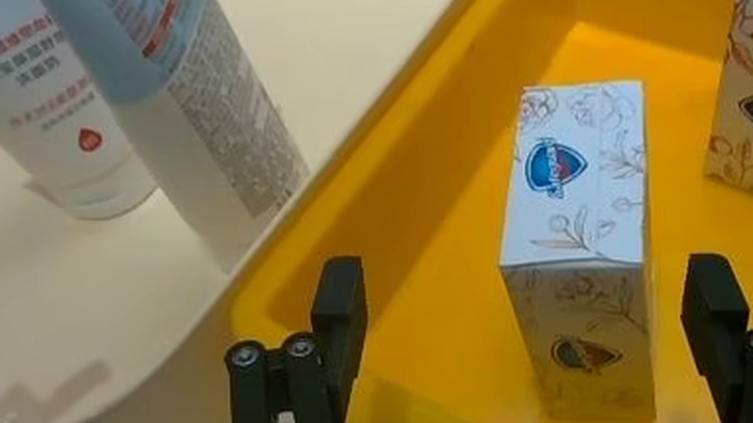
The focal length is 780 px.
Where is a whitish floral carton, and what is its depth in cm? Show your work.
Location: (575, 239)
Edges: (502, 254), (645, 249)
Apparent size = √((645 − 502)² + (254 − 249)²) = 143 px
True size ≈ 3.5 cm
Distance from the camera = focal length × true size / apparent size = 780 × 3.5 / 143 = 19.1 cm
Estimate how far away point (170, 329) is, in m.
0.305
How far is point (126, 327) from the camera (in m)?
0.308
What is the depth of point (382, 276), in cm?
28.2
